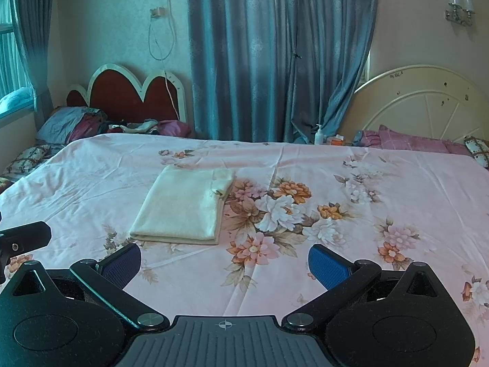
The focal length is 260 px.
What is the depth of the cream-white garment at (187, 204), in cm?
59.5
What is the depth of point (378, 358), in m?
0.041
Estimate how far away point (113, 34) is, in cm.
187.5
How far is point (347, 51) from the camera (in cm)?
146.7
